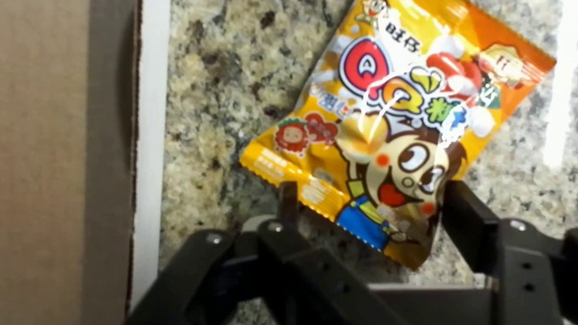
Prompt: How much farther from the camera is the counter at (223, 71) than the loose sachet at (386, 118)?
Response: 2.9 cm

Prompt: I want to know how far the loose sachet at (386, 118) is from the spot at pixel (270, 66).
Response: 6.0 cm

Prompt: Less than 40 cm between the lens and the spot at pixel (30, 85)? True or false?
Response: True

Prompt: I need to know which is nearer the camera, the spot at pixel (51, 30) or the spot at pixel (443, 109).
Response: The spot at pixel (443, 109)

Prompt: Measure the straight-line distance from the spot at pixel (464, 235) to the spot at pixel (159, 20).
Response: 15.4 cm

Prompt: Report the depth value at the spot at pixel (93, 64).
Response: 17.6 cm

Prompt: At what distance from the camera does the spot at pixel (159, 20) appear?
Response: 17.2 cm

